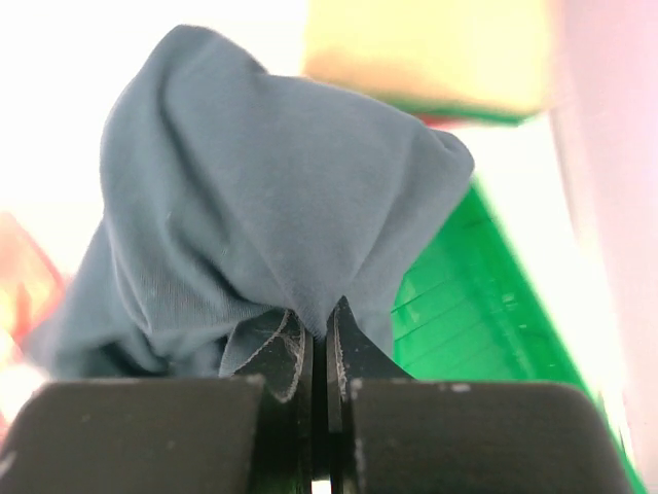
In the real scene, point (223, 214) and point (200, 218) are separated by 0.8 cm, point to point.
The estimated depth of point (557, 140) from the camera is 46.2 cm.
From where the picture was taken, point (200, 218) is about 13.5 cm away.
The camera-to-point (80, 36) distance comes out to 38.6 cm.
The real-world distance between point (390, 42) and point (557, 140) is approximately 27.0 cm.
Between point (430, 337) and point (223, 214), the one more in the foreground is point (223, 214).
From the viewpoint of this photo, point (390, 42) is 30.8 cm away.
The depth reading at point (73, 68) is 38.2 cm.
